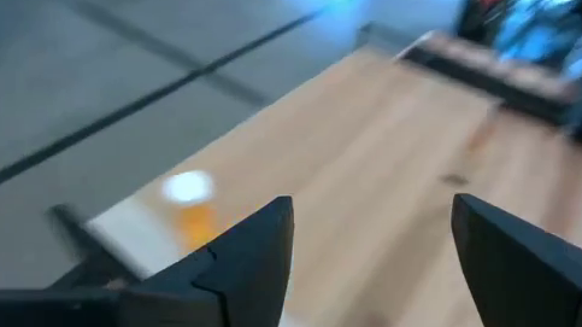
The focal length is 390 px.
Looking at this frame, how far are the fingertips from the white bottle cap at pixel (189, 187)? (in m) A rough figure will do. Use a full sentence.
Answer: Measured from the fingertips, the white bottle cap at pixel (189, 187) is 0.20 m away.
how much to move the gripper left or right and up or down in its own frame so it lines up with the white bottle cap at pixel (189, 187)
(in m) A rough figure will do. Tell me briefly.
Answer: Go 0.11 m to the left and 0.07 m down.
